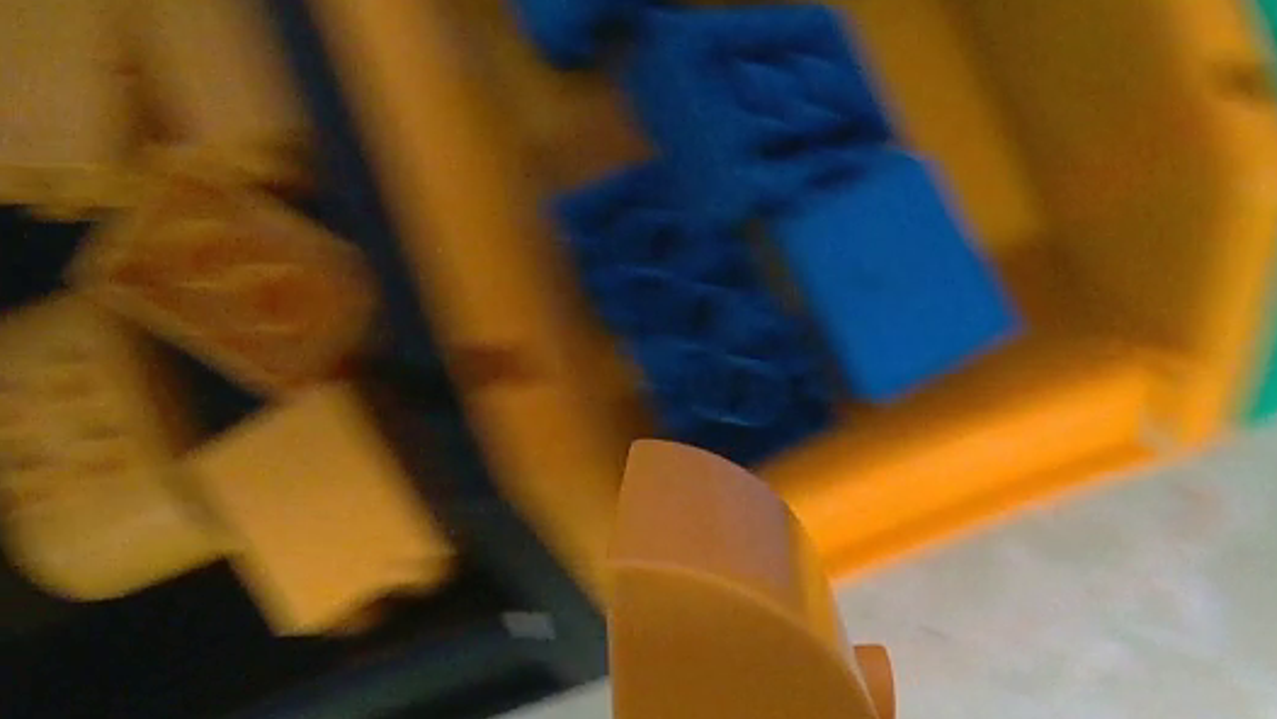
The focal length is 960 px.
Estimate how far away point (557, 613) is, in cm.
15.9
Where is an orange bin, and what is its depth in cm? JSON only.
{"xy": [1052, 20], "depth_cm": 16.9}
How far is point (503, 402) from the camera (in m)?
0.132
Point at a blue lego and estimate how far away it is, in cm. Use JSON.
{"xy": [901, 295], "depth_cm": 17.7}
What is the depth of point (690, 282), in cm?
18.3
